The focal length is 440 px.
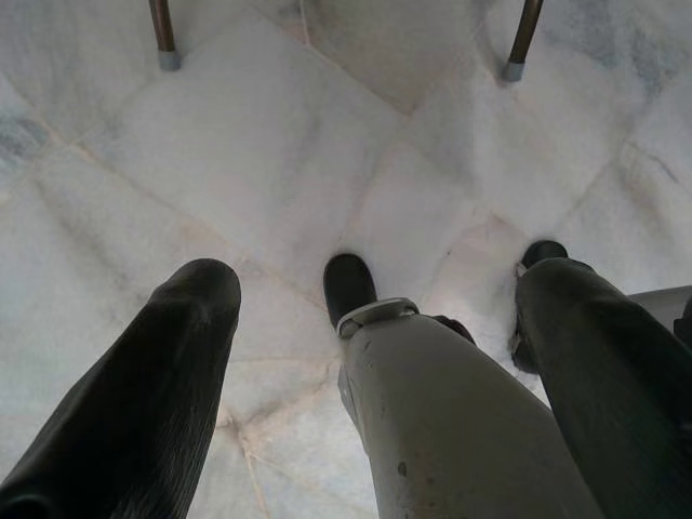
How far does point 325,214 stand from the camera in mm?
602

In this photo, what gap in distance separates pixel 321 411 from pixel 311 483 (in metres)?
0.11

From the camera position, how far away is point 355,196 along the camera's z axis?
0.60m

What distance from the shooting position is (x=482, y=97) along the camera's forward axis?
605 mm

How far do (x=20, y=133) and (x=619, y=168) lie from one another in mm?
818

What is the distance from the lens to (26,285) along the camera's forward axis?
1.934 ft

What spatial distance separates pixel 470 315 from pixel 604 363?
572 mm

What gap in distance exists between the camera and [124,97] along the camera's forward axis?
1.893 feet

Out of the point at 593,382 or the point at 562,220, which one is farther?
the point at 562,220

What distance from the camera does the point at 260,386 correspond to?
2.007 ft

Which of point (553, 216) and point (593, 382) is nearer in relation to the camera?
point (593, 382)

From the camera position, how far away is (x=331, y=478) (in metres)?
0.62

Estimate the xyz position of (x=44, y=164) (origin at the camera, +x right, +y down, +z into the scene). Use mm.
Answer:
(-400, -124, 577)

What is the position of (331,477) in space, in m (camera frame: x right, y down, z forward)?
(-0.024, 0.311, 0.625)

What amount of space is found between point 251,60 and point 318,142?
0.14 m

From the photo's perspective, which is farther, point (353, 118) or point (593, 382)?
point (353, 118)

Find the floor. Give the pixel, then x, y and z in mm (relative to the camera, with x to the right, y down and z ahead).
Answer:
(325, 141), at (-30, -160, 596)

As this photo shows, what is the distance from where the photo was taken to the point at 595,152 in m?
0.62
